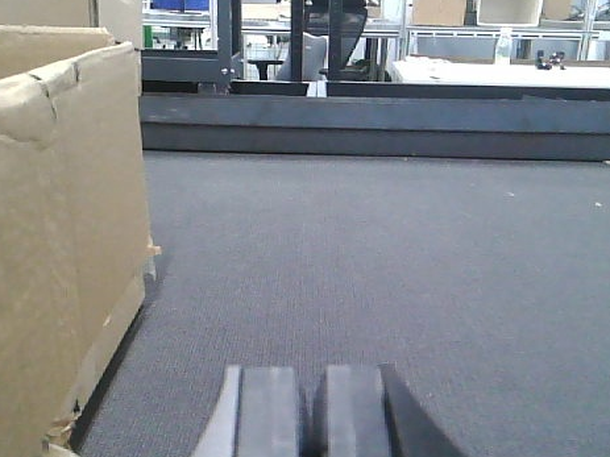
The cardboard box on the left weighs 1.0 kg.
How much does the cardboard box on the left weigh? 1.0 kg
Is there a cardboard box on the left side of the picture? Yes, there is.
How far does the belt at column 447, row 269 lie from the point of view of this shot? 585 millimeters
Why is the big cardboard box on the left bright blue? It isn't blue; it's brown.
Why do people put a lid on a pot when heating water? A lid traps heat and steam, so the water boils sooner.
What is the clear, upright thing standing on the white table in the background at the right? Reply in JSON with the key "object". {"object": "bottle"}
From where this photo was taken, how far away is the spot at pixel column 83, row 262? 353 millimeters
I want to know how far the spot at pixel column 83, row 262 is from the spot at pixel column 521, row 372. 282 millimeters
